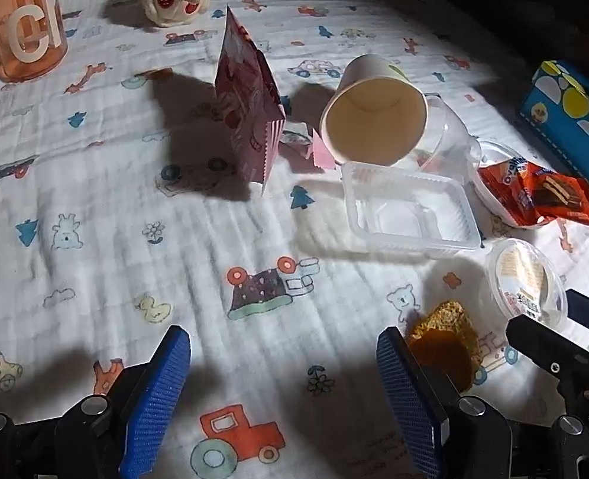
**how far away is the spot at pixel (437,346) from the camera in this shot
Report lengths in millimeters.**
175

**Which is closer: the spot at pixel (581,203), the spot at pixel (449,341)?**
spot at pixel (449,341)

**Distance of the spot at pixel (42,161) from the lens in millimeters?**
211

